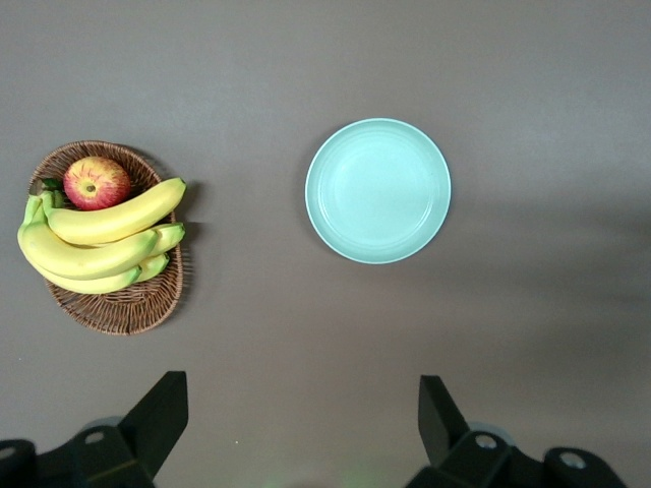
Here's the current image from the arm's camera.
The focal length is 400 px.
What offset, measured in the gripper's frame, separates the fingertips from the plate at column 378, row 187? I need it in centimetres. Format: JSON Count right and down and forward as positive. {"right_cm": 8.0, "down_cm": -11.3, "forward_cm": 40.2}
